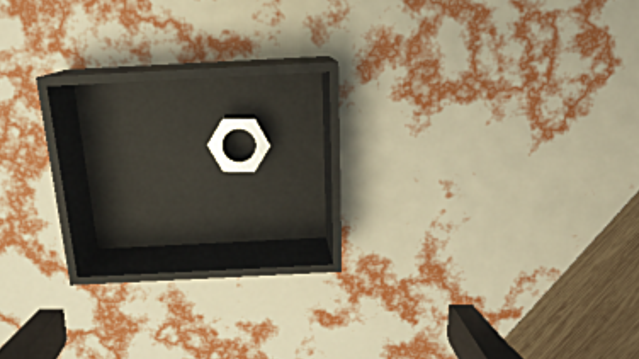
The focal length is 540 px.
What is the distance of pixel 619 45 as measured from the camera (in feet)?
0.91

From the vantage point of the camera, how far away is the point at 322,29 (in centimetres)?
26.1

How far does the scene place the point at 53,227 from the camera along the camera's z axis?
276mm

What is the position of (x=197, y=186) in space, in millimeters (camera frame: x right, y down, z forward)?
(-63, 3, 274)

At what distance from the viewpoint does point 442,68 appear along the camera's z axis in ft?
0.89

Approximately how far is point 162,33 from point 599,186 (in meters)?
0.24

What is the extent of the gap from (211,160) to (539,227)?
0.18 metres

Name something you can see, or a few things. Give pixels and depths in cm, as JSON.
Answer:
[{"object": "nut", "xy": [238, 160], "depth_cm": 26.2}, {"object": "tray", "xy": [172, 184], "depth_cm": 27.2}]

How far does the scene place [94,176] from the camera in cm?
26.7

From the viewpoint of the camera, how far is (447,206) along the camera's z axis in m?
0.29

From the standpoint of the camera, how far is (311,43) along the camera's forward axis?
262mm

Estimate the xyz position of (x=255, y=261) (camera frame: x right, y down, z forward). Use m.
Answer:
(-0.032, 0.039, 0.262)

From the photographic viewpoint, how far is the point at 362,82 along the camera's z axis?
27.0 centimetres
